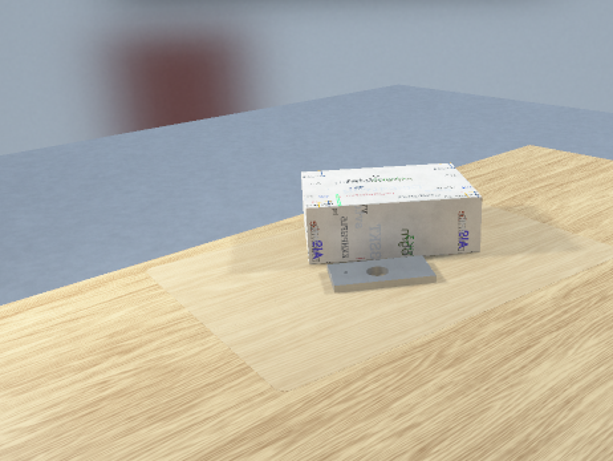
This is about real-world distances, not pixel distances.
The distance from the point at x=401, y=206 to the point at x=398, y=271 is 8 cm.
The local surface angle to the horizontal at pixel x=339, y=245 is 90 degrees.
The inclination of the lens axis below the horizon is 20 degrees.
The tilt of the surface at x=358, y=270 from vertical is 89 degrees.
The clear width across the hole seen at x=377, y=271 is 3 cm.
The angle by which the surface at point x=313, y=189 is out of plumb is 90 degrees.
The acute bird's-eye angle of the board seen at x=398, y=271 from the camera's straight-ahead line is 85 degrees.
